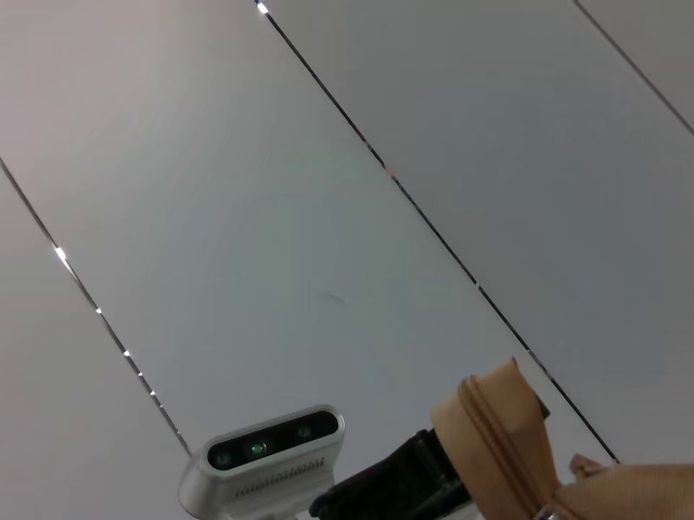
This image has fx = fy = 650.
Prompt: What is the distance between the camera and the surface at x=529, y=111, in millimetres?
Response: The depth of the surface at x=529, y=111 is 599 millimetres.

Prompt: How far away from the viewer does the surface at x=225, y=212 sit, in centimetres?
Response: The camera sees the surface at x=225, y=212 at a depth of 81.7 centimetres.

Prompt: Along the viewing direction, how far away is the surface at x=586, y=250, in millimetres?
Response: The surface at x=586, y=250 is at a depth of 640 millimetres.

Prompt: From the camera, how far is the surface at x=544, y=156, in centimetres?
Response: From the viewpoint of this photo, the surface at x=544, y=156 is 61.6 centimetres away.

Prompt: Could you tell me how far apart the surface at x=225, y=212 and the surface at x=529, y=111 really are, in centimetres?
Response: The real-world distance between the surface at x=225, y=212 and the surface at x=529, y=111 is approximately 39.4 centimetres.

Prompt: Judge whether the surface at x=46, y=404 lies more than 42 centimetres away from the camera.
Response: Yes

